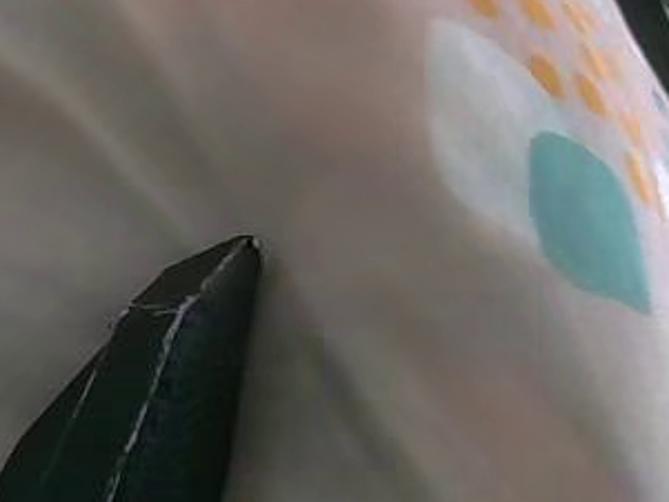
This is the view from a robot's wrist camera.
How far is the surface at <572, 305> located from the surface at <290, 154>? 0.038 m
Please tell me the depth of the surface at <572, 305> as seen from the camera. 0.102 m
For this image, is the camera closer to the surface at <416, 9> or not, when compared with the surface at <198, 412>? no
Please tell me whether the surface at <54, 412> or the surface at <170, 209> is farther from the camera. the surface at <170, 209>
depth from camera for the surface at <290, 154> 0.109 m
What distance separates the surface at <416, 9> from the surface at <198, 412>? 0.064 m
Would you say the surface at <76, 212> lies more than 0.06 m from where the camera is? yes
